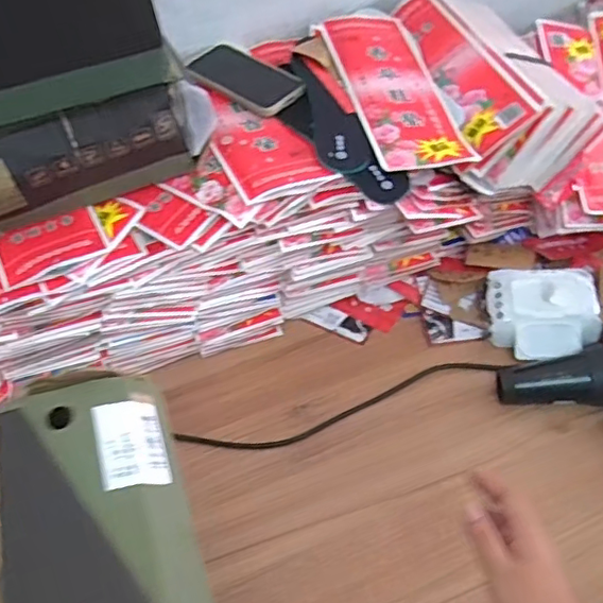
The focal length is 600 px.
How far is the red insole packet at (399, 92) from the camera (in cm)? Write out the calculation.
Edges: (345, 15), (434, 168)
Actual size ≈ 22.7 cm
Apparent size = √((434 − 345)² + (168 − 15)²) = 177 px
Depth = focal length × actual size / apparent size = 600 × 22.7 / 177 = 76.9 cm
